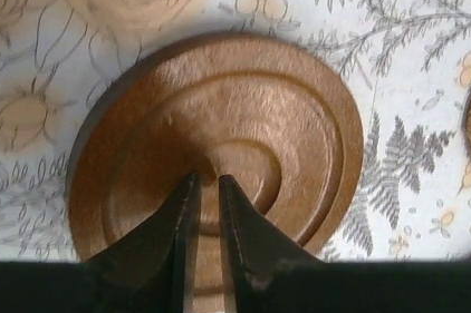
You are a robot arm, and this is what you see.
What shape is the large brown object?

Round, like a disc

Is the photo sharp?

No, it is somewhat blurry, especially the dark gripper fingers.

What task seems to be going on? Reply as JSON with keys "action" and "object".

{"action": "reaching toward or positioning over", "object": "round brown disc"}

For this frame, decide whether the end effector is aligned with the brown ringed coaster at (227, 109) to within 0.43 inches. True or false?

false

